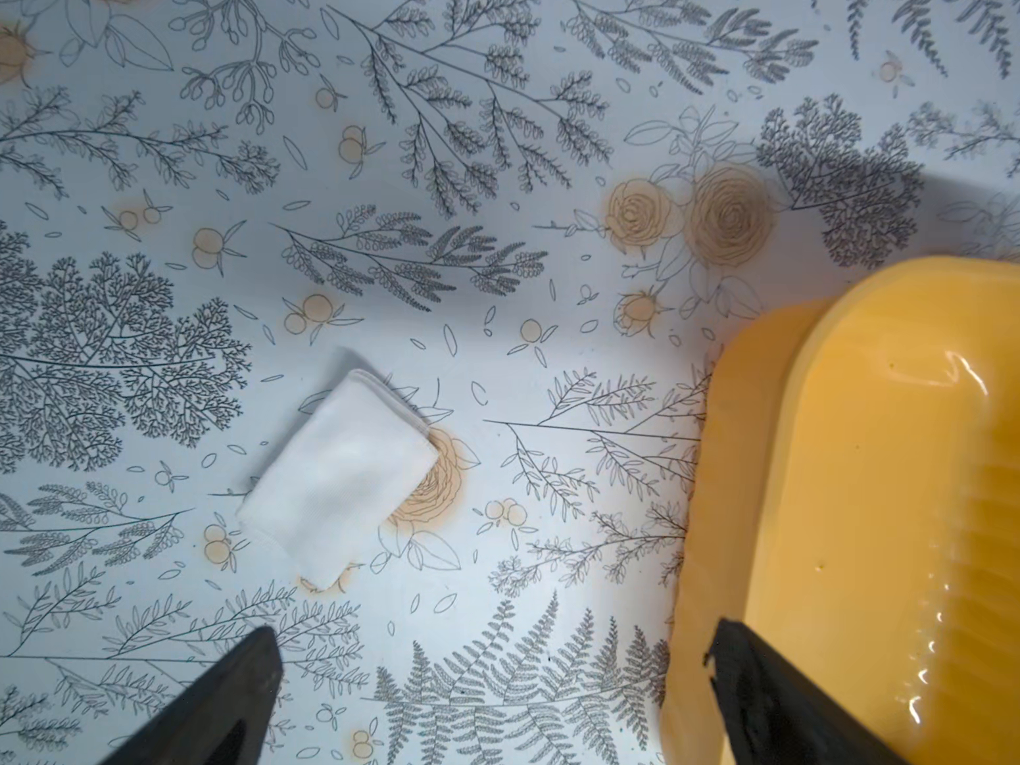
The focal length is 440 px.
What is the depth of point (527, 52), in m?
0.181
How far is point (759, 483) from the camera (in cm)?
14.3
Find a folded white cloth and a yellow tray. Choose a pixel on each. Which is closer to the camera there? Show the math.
Folded white cloth: pixel (340, 475), depth ~ 17.7 cm
Yellow tray: pixel (949, 479), depth ~ 21.3 cm
Depths: 17.7 < 21.3
Closer: folded white cloth
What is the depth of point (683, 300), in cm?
19.7
